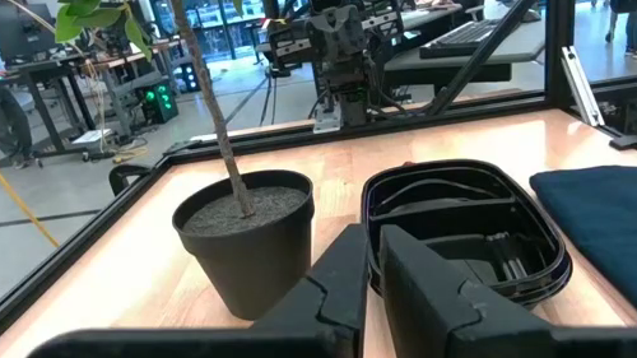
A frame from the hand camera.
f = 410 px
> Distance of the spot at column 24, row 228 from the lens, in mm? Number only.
3040
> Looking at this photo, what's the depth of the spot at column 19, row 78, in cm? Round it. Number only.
392
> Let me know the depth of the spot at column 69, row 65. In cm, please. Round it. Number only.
406
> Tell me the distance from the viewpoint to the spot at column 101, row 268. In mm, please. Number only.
500
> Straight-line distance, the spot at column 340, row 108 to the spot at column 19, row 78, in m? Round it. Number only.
4.29
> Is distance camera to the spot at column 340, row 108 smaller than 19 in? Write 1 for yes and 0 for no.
0
